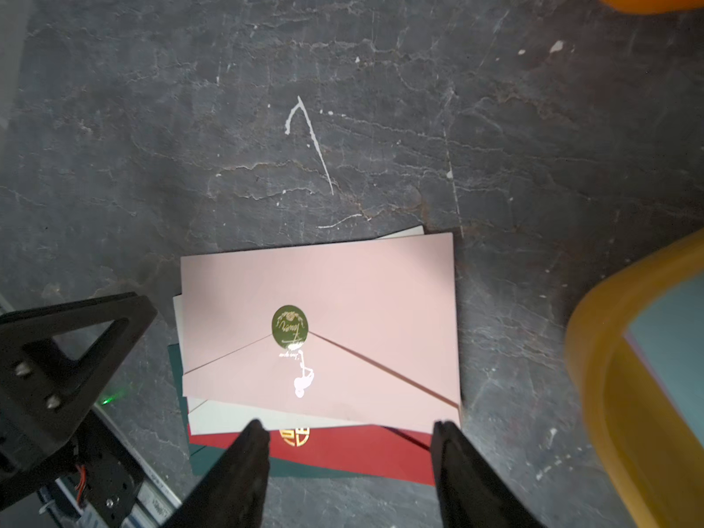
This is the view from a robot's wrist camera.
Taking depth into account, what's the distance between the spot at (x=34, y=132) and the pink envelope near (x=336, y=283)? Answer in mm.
370 millimeters.
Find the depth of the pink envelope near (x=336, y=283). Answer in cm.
20.0 centimeters.
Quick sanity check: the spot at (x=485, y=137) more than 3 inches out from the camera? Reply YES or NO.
YES.
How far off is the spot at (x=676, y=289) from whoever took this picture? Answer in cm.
13.7 centimeters.
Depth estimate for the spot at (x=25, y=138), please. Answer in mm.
320 millimeters.
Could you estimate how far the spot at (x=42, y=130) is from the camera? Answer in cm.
30.8 centimeters.
